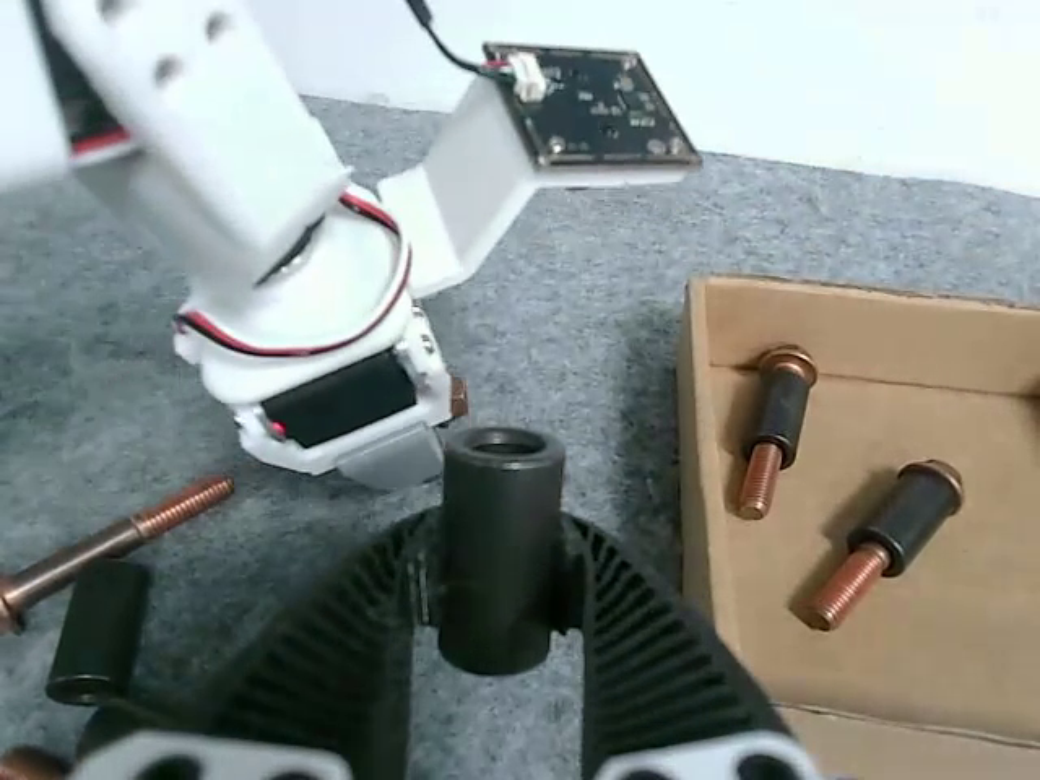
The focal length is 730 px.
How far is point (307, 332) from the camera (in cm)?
16.4
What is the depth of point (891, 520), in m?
0.219
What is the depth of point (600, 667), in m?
0.093
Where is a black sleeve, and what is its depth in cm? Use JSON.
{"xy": [501, 489], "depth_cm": 10.8}
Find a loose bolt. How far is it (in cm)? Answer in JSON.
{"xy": [124, 538], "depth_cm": 21.3}
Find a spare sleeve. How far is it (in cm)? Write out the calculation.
Location: (99, 636)
Opposite edges: (84, 706), (116, 559)
Span in pixels = √((116 − 84)² + (706 − 559)²) = 150 px
Actual span ≈ 3.8 cm
Depth = focal length × actual span / span in pixels = 730 × 3.8 / 150 = 18.5 cm
